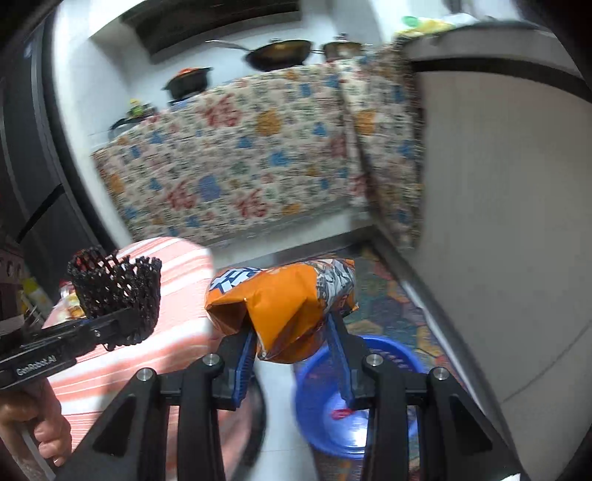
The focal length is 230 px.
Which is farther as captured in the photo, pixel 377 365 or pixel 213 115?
pixel 213 115

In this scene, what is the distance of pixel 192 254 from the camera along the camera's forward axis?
1.350 ft

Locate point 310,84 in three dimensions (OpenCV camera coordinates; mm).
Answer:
(61, -562, 604)

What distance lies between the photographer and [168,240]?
19.44 inches

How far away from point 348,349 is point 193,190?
776 millimetres

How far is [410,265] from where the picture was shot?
29.50 inches

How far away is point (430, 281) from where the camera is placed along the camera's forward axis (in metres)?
0.65

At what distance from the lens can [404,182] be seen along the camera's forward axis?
57.9 centimetres

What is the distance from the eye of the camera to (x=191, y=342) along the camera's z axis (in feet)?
0.81

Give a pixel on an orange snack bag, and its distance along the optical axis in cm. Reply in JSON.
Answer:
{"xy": [284, 302], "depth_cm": 9.7}

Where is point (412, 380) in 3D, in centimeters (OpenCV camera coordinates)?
(4.2, 4.4, 6.4)

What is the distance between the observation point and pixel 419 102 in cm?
42.3

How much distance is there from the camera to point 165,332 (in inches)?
10.49

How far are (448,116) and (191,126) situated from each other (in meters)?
0.72

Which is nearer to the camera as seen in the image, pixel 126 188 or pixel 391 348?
pixel 391 348

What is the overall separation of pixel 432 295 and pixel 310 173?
0.60 metres

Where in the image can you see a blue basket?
(392, 355)

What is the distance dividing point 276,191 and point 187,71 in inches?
27.59

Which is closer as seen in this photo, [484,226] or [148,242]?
[484,226]
